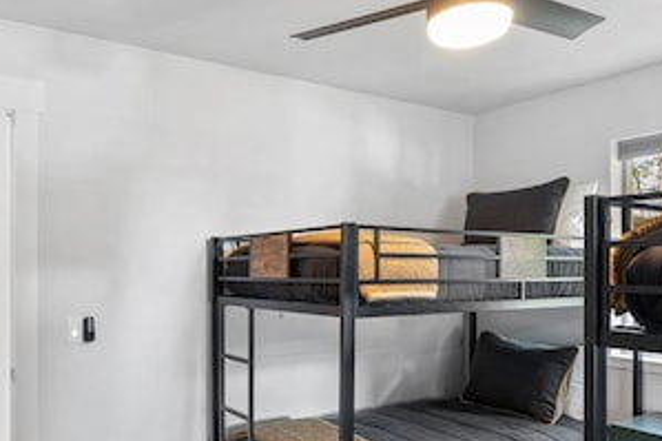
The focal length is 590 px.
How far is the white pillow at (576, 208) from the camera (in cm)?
324.4
